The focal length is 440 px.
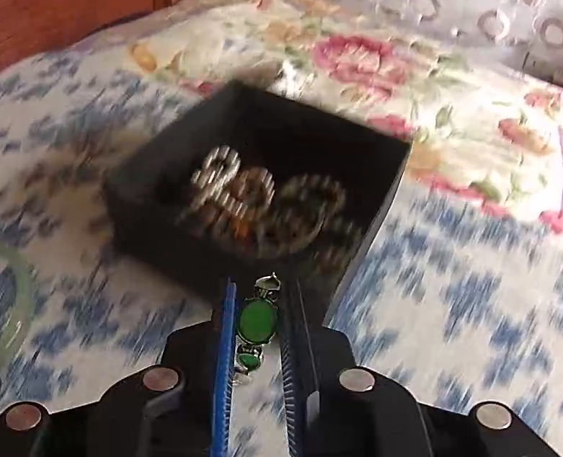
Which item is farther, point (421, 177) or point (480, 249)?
point (421, 177)

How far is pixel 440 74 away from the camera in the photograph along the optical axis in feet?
3.528

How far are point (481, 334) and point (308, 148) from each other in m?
0.159

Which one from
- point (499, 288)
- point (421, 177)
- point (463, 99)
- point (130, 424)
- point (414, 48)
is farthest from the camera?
point (414, 48)

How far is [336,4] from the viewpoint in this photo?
129.0 centimetres

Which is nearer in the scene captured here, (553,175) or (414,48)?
(553,175)

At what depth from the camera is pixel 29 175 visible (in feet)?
0.929

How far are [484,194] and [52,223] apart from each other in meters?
0.712

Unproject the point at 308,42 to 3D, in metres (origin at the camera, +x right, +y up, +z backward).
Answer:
(0.078, 0.501, -1.127)

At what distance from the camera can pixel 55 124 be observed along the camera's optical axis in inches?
12.85

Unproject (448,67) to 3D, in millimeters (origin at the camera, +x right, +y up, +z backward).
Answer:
(464, 431, -1103)

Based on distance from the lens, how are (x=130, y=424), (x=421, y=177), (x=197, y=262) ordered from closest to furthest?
(x=130, y=424)
(x=197, y=262)
(x=421, y=177)

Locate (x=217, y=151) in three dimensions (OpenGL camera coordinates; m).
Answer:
(-0.041, 0.049, -0.277)

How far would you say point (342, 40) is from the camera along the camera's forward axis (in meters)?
1.153

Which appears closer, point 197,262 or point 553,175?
point 197,262

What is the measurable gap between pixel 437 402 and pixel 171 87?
326mm

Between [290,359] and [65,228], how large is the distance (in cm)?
21.2

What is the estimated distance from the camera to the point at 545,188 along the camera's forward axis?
2.584ft

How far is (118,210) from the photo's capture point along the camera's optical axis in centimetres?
21.5

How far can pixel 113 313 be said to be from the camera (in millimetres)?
221

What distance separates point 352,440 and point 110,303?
7.18 inches

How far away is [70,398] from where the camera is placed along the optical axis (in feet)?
0.608

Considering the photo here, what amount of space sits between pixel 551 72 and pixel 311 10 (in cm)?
121.4
